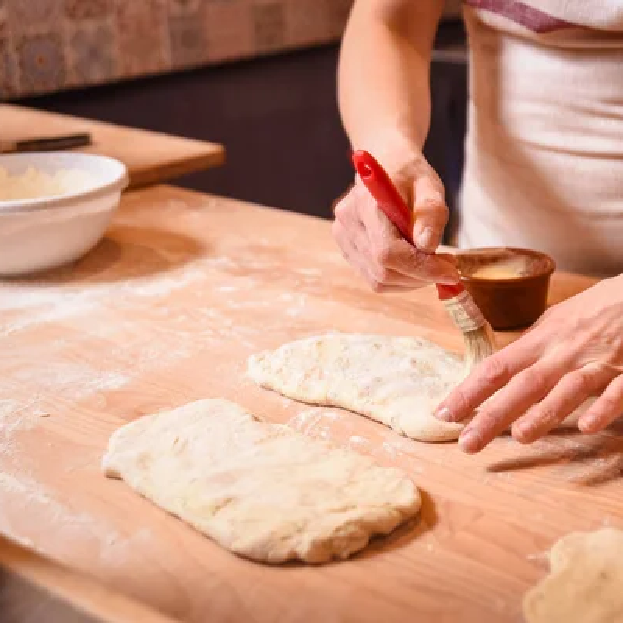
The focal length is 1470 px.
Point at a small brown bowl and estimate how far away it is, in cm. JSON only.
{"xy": [506, 284], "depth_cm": 111.8}
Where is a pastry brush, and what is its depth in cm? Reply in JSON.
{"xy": [446, 292], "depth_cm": 105.2}
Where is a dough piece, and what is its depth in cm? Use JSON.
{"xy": [257, 483], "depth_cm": 93.0}
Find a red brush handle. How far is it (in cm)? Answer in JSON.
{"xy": [393, 206], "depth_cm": 104.8}
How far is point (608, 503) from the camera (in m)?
0.92
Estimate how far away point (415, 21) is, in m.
1.35
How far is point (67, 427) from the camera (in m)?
1.02
